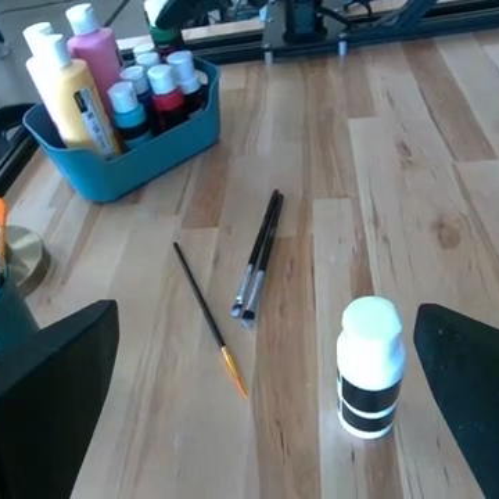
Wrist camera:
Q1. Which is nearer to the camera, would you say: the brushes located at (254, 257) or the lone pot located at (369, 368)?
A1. the lone pot

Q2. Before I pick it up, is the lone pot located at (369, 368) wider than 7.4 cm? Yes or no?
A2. no

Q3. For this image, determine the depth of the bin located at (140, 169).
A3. 48.0 cm

